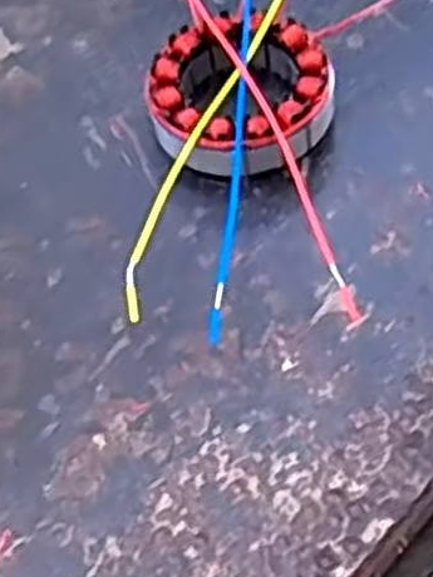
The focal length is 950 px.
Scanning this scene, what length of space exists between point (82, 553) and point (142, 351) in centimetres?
8.9

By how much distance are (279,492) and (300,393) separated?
0.04 metres

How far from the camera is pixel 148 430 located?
384mm

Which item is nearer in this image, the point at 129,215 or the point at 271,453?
the point at 271,453

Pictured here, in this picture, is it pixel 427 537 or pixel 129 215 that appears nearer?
pixel 129 215

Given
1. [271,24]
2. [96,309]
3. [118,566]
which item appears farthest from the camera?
[271,24]

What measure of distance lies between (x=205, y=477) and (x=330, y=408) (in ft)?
0.19

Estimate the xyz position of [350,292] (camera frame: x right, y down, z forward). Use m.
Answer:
(0.057, 0.002, 0.406)

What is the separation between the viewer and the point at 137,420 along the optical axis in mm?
387

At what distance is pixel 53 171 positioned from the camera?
468 mm

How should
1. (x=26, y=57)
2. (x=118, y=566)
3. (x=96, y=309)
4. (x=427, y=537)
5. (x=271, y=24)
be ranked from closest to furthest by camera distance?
(x=118, y=566) → (x=96, y=309) → (x=271, y=24) → (x=26, y=57) → (x=427, y=537)

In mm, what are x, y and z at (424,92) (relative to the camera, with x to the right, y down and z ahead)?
(102, -96, 469)

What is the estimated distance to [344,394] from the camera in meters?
0.38

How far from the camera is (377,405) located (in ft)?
1.24

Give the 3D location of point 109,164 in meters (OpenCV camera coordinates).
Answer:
(-0.052, -0.060, 0.465)

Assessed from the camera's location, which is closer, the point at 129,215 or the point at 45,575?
the point at 45,575

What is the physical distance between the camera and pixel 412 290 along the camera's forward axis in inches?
16.04

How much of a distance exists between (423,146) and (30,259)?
191 millimetres

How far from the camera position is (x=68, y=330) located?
1.355 feet

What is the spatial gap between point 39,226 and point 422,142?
0.18m

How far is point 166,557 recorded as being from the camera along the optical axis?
1.160ft

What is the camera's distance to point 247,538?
354mm

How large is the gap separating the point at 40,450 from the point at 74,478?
1.9 cm
